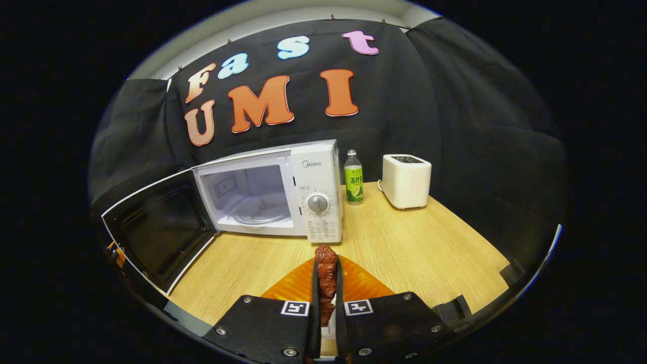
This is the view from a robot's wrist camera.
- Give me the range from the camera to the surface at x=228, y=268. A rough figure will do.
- 28 cm
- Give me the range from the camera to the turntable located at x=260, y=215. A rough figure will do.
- 47 cm
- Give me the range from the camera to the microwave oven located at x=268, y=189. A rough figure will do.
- 64 cm
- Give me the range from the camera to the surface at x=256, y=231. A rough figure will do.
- 42 cm
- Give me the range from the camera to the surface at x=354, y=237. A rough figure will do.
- 39 cm
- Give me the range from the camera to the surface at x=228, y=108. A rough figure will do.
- 64 cm
